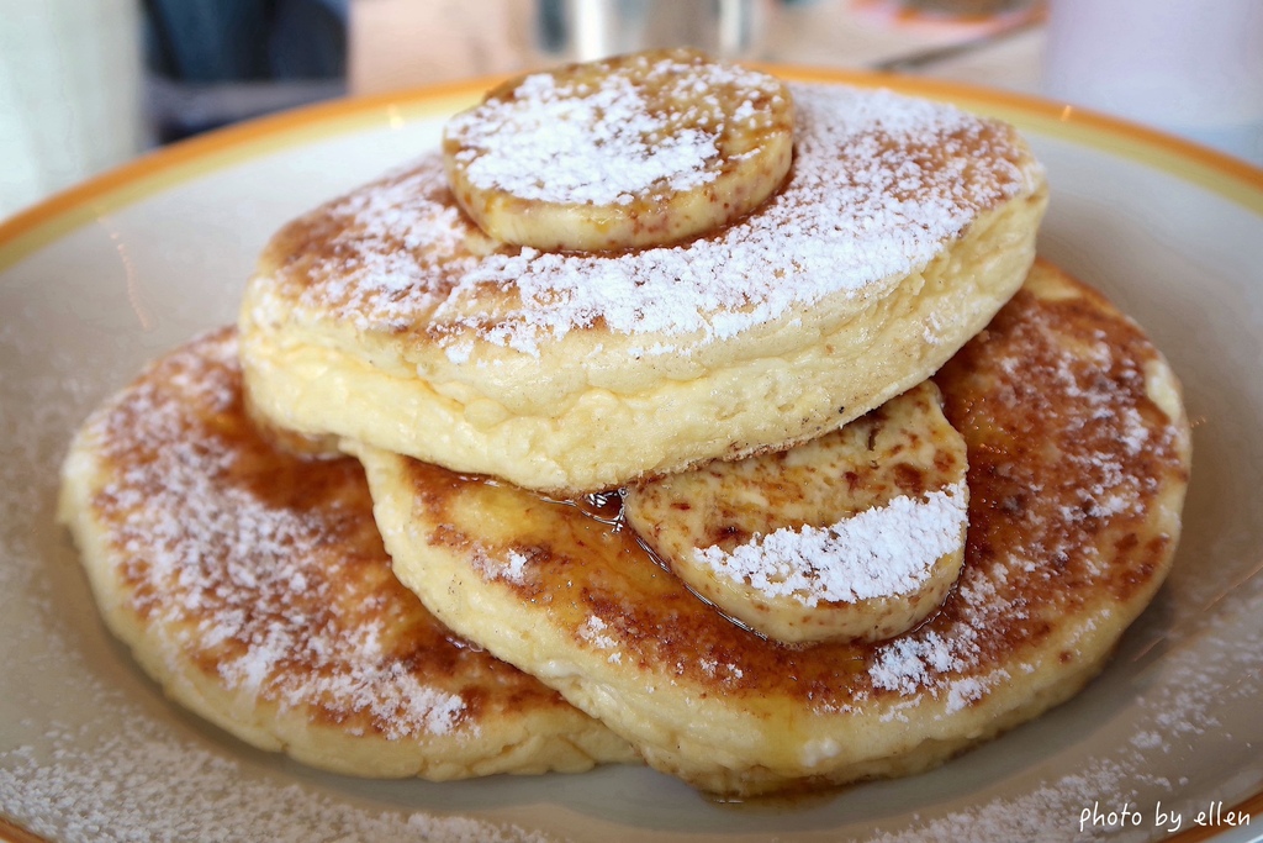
How long is the golden brown pancake seen at (x=841, y=700) in reality (cm)? Number only.

10.3

Tell me how far into the scene the pancake stack sits, measured from the camera. Answer in cm. Number only.

19.8

Estimate the camera's range to the golden brown pancake seen at (x=841, y=700). Answer in cm. Number only.

19.0

Could you work out the distance between the pancake stack seen at (x=645, y=453) and the golden brown pancake seen at (x=841, y=700) (cm)? Number only.

4.2

What would a ruler say the pancake stack is, lengthwise (cm)? Number only.

15.9

